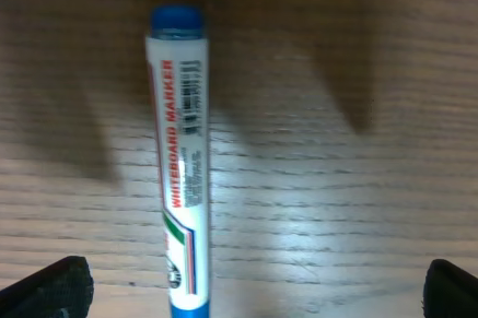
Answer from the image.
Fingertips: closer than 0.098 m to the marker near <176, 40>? yes
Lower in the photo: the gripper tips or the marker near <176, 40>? the gripper tips
